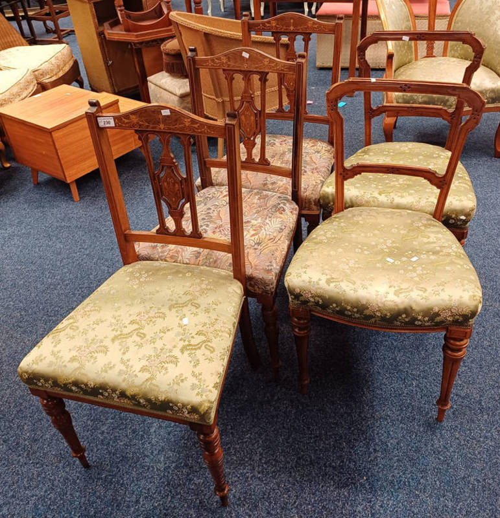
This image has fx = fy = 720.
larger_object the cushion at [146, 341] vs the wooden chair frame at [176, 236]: The wooden chair frame.
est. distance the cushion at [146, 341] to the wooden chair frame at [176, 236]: 0.28m.
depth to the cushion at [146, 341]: 1.52m.
